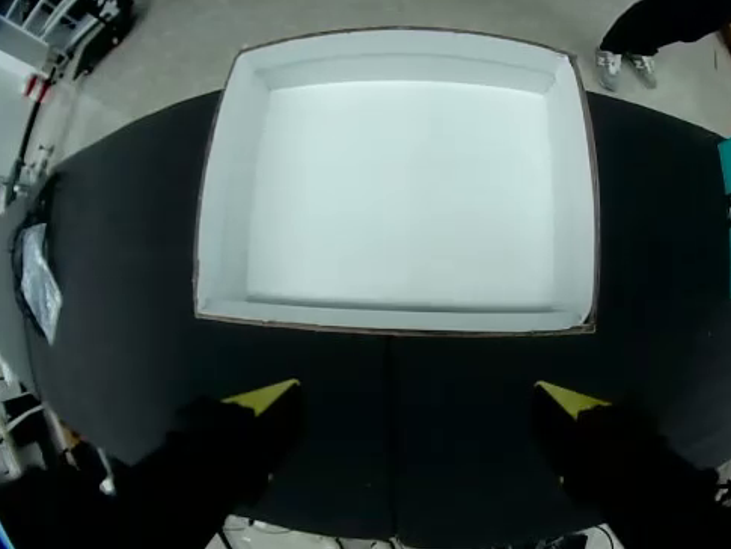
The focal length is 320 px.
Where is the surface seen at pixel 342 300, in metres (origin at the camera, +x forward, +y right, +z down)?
(0.360, -0.026, 0.030)

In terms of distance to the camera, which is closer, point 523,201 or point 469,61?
point 469,61

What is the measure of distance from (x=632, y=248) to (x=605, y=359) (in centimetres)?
15.1

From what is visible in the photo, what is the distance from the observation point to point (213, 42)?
1286mm

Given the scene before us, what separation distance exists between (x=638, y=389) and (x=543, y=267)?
0.798 feet

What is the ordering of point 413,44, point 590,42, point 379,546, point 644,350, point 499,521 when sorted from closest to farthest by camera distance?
point 413,44
point 644,350
point 499,521
point 379,546
point 590,42

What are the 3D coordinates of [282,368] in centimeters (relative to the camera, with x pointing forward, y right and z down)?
(37.6, -10.6, 11.6)

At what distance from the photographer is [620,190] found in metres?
0.302

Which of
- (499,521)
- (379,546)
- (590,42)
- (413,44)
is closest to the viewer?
(413,44)

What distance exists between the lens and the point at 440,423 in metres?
0.345

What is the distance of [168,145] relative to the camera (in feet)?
1.356

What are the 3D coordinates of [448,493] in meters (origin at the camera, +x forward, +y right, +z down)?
(0.344, 0.100, 0.297)

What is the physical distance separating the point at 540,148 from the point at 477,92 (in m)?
0.105

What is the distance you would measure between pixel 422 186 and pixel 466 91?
0.460 feet

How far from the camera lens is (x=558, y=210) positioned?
30.6cm

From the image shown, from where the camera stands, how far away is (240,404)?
0.079 meters

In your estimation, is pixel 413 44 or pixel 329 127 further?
pixel 329 127

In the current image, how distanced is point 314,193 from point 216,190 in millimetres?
116

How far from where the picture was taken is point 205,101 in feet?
1.315

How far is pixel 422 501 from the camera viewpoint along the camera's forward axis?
1.147 ft

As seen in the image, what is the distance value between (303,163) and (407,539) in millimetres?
547

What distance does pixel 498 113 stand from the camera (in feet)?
1.069

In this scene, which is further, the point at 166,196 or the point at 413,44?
the point at 166,196
